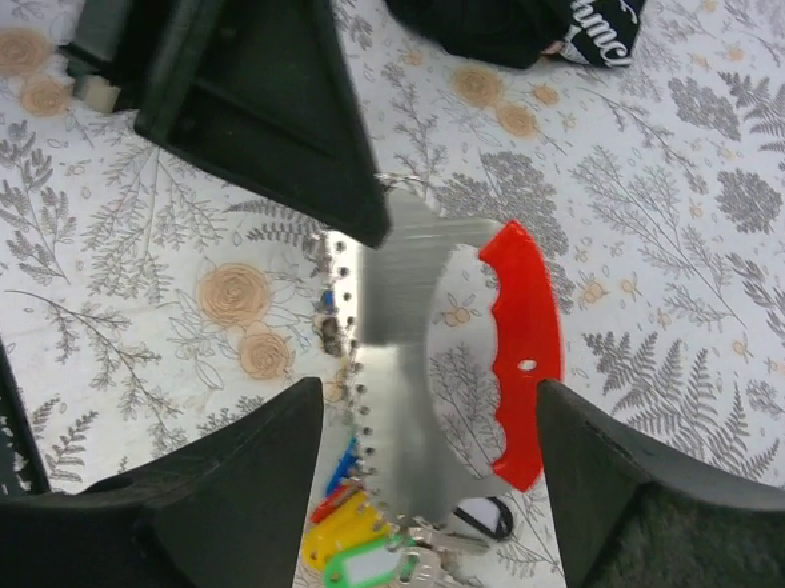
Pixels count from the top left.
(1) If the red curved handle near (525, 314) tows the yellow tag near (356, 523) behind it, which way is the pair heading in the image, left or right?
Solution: right
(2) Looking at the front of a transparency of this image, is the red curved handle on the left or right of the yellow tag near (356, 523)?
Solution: right
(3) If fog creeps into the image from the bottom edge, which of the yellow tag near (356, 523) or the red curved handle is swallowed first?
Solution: the yellow tag
